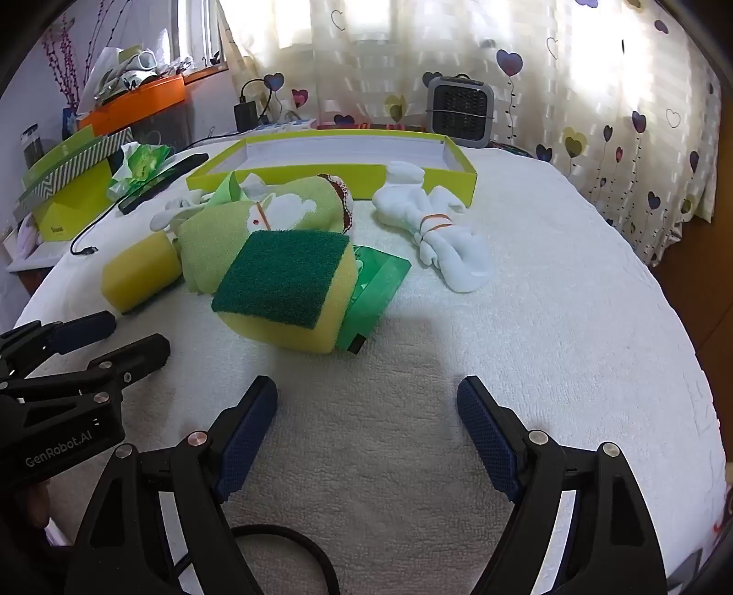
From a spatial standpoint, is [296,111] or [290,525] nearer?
[290,525]

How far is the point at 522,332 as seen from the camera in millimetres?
139

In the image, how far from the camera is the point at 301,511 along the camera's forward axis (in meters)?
0.082

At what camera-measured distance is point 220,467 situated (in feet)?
0.200

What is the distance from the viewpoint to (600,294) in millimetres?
160

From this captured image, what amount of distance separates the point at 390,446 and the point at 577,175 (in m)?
0.766

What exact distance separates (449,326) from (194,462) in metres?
0.128

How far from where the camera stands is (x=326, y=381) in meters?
0.121

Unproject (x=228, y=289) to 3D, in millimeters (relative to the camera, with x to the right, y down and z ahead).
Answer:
(-61, -8, 116)

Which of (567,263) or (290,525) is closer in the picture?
(290,525)

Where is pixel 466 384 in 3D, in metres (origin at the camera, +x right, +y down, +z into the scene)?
(0.040, 0.030, 0.104)

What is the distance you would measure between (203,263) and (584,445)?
219 mm

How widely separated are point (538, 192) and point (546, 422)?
303 mm

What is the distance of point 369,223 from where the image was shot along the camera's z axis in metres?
0.211

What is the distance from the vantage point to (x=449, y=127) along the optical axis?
0.406 meters

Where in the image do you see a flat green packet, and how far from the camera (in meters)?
(376, 284), 0.144 meters

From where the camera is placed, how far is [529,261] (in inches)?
7.21

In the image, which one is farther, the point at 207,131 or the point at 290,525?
the point at 207,131
